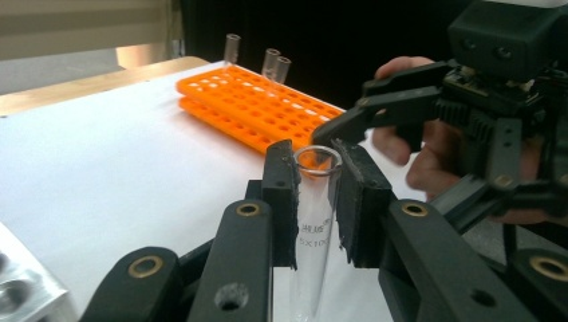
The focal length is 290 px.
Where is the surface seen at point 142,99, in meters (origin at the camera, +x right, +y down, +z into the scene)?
(-0.216, -0.093, 0.443)

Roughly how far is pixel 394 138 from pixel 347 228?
0.131 metres

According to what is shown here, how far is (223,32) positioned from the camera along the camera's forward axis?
1393 mm

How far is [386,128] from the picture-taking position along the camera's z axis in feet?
0.676

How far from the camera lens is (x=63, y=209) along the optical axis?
0.855ft

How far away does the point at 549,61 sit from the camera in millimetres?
139

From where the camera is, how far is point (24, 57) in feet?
4.170

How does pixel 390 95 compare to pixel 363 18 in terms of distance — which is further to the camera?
pixel 363 18

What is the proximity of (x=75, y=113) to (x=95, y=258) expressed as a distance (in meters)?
0.245

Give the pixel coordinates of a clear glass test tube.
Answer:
[314,222]

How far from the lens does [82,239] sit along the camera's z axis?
0.241 metres

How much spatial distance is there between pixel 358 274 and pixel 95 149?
1.034ft

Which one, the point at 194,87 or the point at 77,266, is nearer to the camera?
the point at 77,266

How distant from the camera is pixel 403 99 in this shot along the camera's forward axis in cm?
17.6

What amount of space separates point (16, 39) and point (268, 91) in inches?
55.91

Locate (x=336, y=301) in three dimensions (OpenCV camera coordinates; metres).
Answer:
(0.043, 0.114, 0.237)

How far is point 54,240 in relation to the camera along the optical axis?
0.236 m

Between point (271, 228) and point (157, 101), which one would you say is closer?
point (271, 228)
